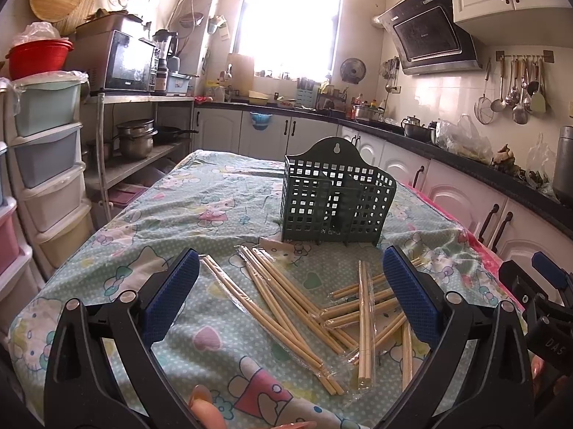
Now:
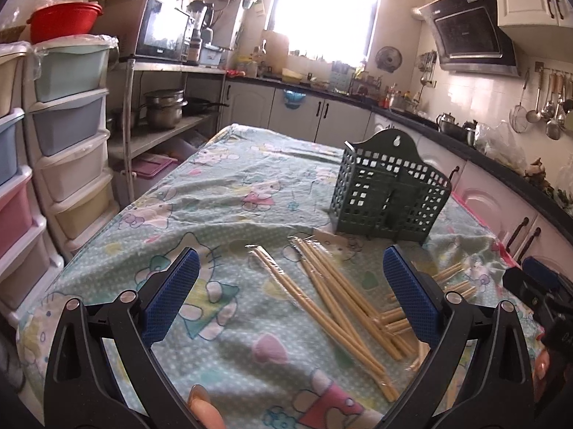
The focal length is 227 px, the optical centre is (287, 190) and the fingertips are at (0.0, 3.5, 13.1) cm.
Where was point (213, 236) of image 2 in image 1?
[168, 248]
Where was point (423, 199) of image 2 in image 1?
[371, 200]
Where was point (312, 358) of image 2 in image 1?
[245, 348]
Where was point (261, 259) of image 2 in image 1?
[209, 266]
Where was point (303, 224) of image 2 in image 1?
[251, 234]
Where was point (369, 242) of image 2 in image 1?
[317, 247]
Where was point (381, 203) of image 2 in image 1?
[323, 208]
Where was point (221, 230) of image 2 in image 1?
[175, 243]
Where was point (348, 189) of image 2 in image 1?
[287, 199]
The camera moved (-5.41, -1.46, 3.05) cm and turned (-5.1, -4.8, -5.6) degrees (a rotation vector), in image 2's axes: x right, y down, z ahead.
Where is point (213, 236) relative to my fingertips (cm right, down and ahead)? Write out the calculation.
In image 1: (168, 248)
Lens distortion: too large to triangulate
Depth by eye ≈ 24.9 cm
Right of the camera ≈ -8.7 cm
Down from the camera ≈ 5.4 cm
From the fingertips = (right, down, depth) − fingertips = (-8.7, 5.4, 24.9) − (0.0, 3.5, 13.1) = (-8.7, 1.9, 11.8) cm
Between the fingers? no
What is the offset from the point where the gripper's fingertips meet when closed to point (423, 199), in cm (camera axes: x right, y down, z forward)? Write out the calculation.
In image 1: (371, 200)
Lens distortion: too large to triangulate
Depth by eye ≈ 29.8 cm
Right of the camera ≈ 20.5 cm
Down from the camera ≈ 1.4 cm
From the fingertips = (right, down, depth) − fingertips = (20.5, 1.4, 29.8) − (0.0, 3.5, 13.1) = (20.5, -2.1, 16.7) cm
Between the fingers? no
